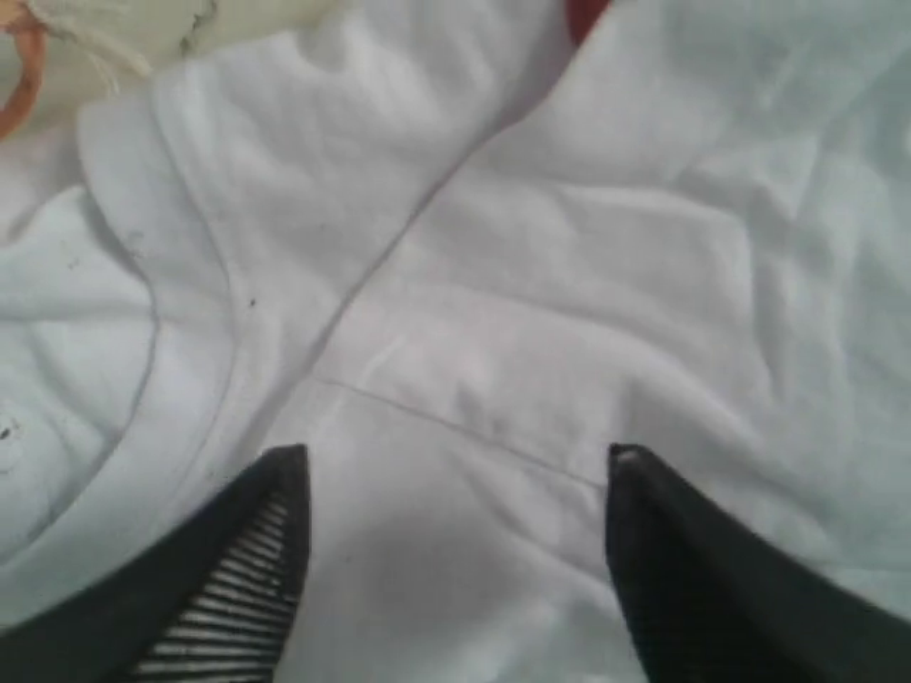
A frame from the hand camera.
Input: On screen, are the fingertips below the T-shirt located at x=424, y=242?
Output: Yes.
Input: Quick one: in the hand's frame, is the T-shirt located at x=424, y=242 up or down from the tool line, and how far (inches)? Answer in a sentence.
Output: Move 1.2 inches up.
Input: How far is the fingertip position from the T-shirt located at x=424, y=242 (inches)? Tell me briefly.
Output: Looks like 2.4 inches.
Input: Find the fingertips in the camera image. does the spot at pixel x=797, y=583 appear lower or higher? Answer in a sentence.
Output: The spot at pixel x=797, y=583 is lower in the camera image.
